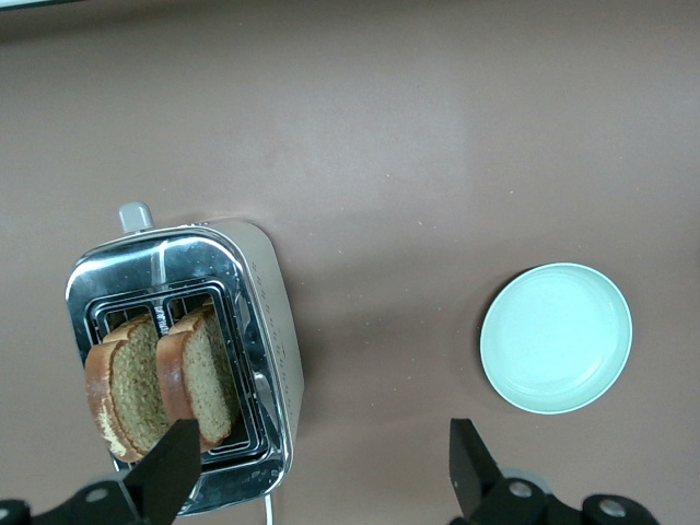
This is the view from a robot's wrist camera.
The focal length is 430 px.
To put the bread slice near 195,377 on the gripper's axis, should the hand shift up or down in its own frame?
Down.
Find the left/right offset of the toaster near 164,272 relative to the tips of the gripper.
5.5 inches to the left.
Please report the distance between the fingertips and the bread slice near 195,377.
7.7 inches.
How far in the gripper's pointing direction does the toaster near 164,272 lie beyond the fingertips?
6.9 inches.
